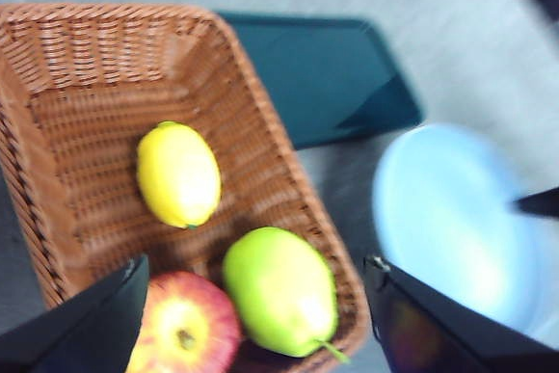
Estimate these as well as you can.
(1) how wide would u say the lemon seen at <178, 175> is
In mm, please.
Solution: 58 millimeters
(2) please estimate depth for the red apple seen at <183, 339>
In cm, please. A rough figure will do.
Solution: 24 centimeters
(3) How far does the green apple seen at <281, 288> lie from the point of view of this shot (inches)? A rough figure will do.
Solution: 11 inches
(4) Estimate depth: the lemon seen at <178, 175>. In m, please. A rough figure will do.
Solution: 0.29 meters
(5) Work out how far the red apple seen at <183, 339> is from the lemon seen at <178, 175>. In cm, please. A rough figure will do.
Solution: 11 centimeters
